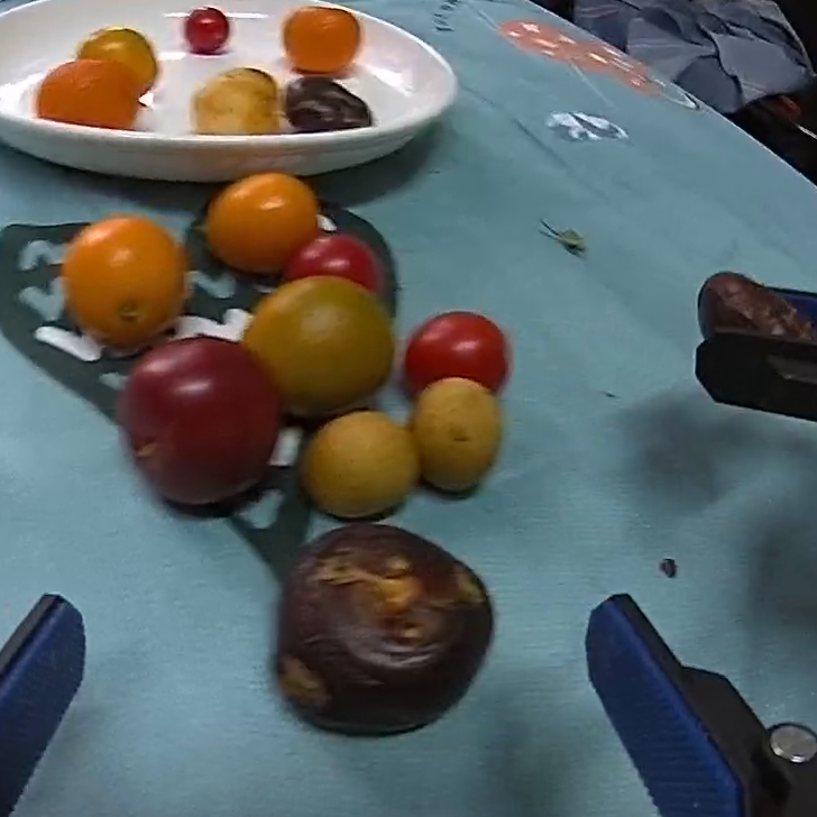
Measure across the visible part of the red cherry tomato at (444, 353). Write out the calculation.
Real span ≈ 3.0 cm
Edge pixels: (405, 355), (509, 350)
Apparent span = √((509 − 405)² + (355 − 350)²) = 104 px
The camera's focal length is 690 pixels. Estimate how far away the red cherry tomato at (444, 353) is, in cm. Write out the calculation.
Distance = focal length × real span / apparent span = 690 × 3.0 / 104 = 19.9 cm
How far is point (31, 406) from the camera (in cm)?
17.9
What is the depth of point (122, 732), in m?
0.126
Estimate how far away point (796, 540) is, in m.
0.181
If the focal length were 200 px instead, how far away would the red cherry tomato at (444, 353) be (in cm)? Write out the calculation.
Distance = focal length × real span / apparent span = 200 × 3.0 / 104 = 5.8 cm
